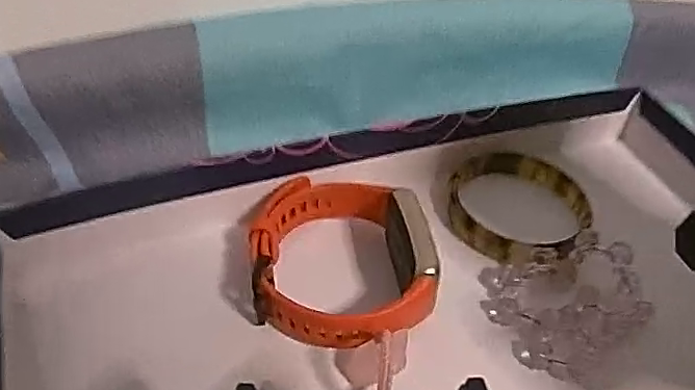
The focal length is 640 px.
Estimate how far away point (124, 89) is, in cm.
26.4
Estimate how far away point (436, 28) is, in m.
0.308
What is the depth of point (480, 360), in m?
0.206
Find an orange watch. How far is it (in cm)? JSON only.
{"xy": [299, 201], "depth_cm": 23.4}
